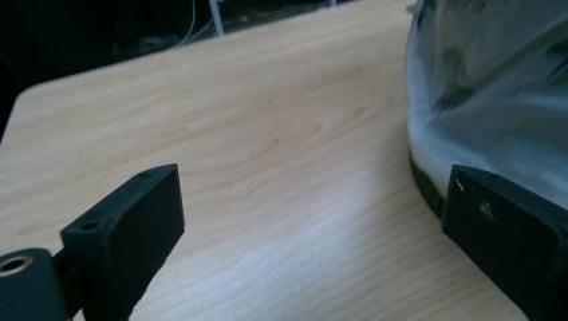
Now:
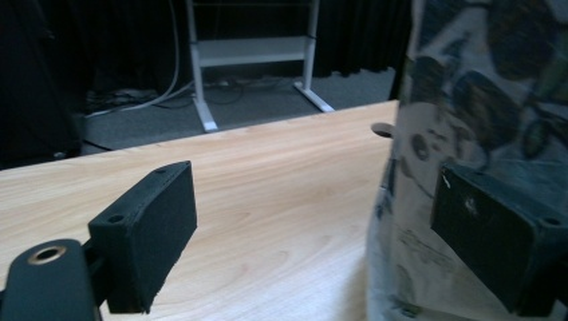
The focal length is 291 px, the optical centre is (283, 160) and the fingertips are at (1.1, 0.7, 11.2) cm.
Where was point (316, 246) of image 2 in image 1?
[350, 117]
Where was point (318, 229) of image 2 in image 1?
[350, 103]
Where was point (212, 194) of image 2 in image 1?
[237, 84]
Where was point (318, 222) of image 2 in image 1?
[350, 97]
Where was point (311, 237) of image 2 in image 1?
[343, 111]
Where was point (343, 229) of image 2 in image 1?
[379, 101]
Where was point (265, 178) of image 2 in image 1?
[291, 66]
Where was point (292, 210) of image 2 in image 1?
[321, 90]
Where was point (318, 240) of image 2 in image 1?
[351, 112]
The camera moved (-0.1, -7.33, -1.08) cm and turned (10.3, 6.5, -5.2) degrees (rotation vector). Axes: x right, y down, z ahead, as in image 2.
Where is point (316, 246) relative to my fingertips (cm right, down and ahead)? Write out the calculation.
In image 1: (350, 117)
Lens distortion: small
Corrected for the turn = (350, 117) rotated by (-10.3, -6.5, 5.2) degrees = (317, 175)
Disparity in y = 175 - 246 = -71 px
Pixels from centre = 175 - 160 = 15 px
Depth = (focal length · move down - pixels from centre · move ahead) / disparity = (291 · (-7.33) - 15 · (-1.08)) / (-71) = (-2133.03 - (-16.2)) / (-71) = -2116.83 / (-71) = 29.8 cm
Right of the camera = (x - centre x) · depth / focal length = (316 - 283) · 29.8 / 291 = 3.4 cm
Down from the camera = (y - centre y) · depth / focal length = (246 - 160) · 29.8 / 291 = 8.8 cm
From the fingertips = (right, down, depth) - fingertips = (3.4, 8.8, 29.8) - (1.1, 0.7, 11.2) = (2.3, 8.1, 18.6) cm
Between the fingers? no
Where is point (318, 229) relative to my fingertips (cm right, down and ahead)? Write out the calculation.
In image 1: (350, 103)
Lens distortion: small
Corrected for the turn = (350, 103) rotated by (-10.3, -6.5, 5.2) degrees = (317, 161)
Disparity in y = 161 - 229 = -68 px
Pixels from centre = 161 - 160 = 1 px
Depth = (focal length · move down - pixels from centre · move ahead) / disparity = (291 · (-7.33) - 1 · (-1.08)) / (-68) = (-2133.03 - (-1.08)) / (-68) = -2131.95 / (-68) = 31.4 cm
Right of the camera = (x - centre x) · depth / focal length = (318 - 283) · 31.4 / 291 = 3.8 cm
Down from the camera = (y - centre y) · depth / focal length = (229 - 160) · 31.4 / 291 = 7.4 cm
From the fingertips = (right, down, depth) - fingertips = (3.8, 7.4, 31.4) - (1.1, 0.7, 11.2) = (2.7, 6.7, 20.2) cm
Between the fingers? no
